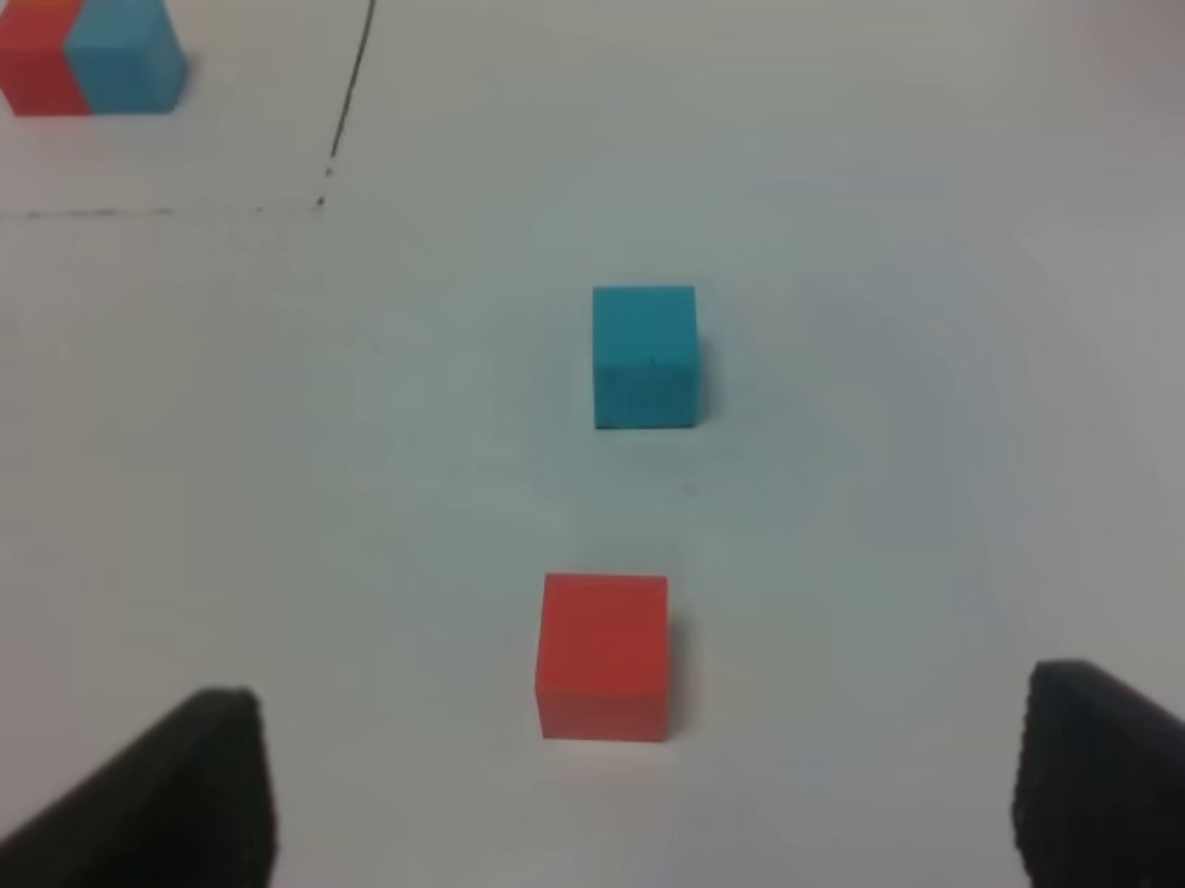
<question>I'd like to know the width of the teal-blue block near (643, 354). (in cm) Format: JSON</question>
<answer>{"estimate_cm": 3.7}</answer>
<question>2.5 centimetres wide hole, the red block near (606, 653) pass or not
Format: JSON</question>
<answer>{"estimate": false}</answer>
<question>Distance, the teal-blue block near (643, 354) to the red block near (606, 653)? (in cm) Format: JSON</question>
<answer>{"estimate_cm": 11.8}</answer>
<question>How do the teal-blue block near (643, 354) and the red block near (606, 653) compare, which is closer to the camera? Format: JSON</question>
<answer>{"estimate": "red block"}</answer>
